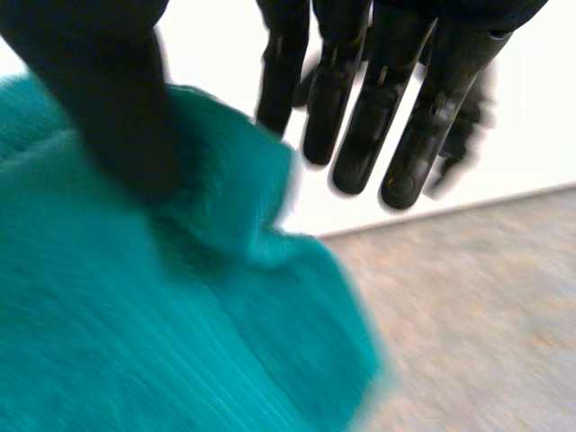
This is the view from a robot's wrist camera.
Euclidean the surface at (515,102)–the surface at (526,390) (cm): 49.5
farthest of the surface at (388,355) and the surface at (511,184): surface at (511,184)
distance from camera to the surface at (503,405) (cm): 54.4
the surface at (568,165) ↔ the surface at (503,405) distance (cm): 51.9
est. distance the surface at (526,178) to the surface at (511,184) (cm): 2.9
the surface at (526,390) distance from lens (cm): 54.8
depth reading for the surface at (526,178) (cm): 76.0
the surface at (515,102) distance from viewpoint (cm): 65.1
